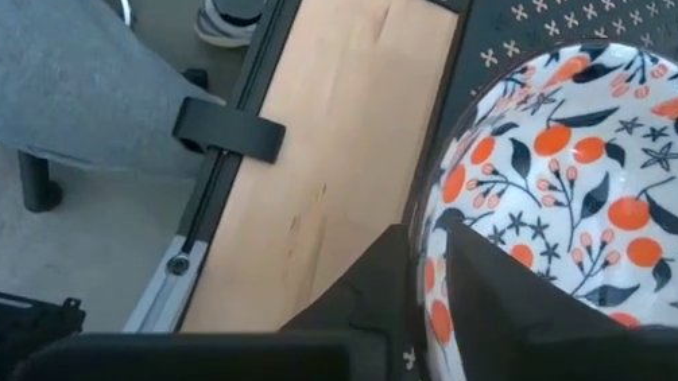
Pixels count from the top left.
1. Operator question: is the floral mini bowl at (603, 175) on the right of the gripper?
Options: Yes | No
Yes
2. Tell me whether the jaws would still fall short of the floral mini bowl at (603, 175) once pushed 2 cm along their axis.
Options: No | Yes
Yes
